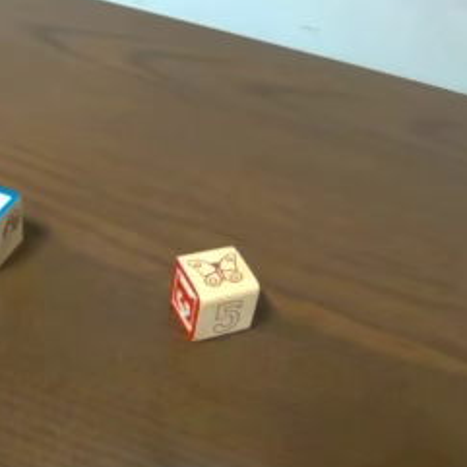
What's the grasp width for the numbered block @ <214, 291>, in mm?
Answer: 43 millimetres
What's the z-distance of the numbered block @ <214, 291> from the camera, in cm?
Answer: 27.8 centimetres
